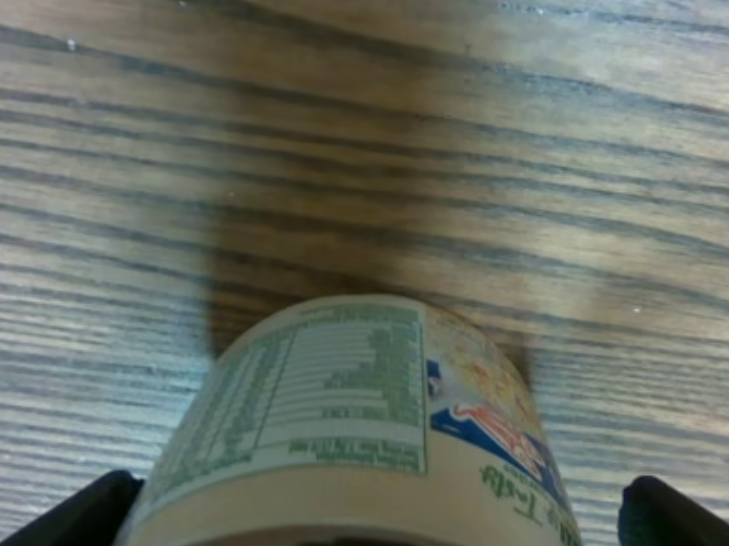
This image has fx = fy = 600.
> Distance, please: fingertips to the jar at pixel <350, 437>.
1.1 inches
